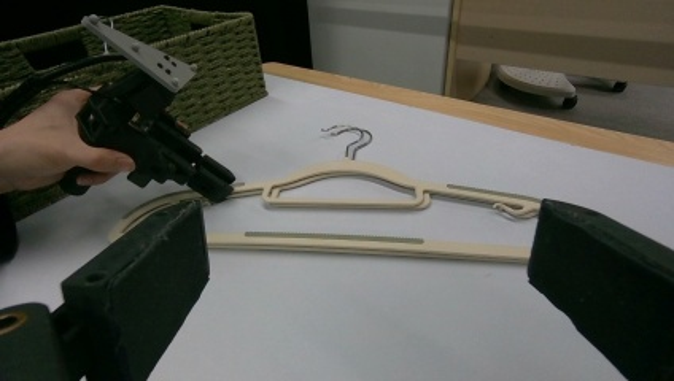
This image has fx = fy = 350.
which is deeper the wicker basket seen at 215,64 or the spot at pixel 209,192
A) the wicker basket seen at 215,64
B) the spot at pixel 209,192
A) the wicker basket seen at 215,64
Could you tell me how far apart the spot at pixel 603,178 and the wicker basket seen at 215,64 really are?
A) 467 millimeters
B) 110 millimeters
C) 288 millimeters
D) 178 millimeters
A) 467 millimeters
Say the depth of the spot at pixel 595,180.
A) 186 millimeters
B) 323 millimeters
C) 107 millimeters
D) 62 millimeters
B) 323 millimeters
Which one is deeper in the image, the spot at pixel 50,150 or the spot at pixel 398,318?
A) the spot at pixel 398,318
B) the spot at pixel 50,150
B) the spot at pixel 50,150
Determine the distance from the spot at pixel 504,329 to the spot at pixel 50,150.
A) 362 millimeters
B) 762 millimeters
A) 362 millimeters
